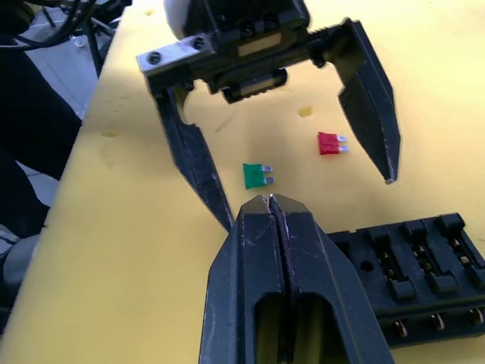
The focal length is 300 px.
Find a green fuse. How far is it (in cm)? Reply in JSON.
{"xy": [258, 174], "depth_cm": 19.1}
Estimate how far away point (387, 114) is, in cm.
13.4
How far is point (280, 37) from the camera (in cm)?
13.6
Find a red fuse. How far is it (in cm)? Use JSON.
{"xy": [330, 143], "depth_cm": 20.4}
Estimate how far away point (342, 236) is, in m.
0.13
